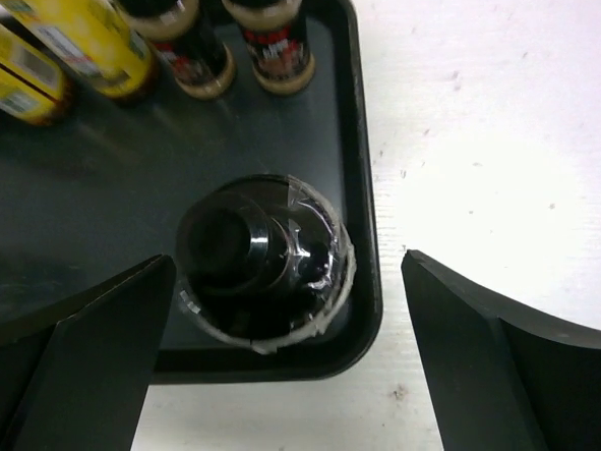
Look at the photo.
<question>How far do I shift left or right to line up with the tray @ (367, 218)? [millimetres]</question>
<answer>42 millimetres to the right</answer>
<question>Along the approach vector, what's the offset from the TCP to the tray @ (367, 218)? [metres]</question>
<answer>roughly 0.056 metres</answer>
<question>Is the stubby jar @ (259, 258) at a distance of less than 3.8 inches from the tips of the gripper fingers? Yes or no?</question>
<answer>yes</answer>
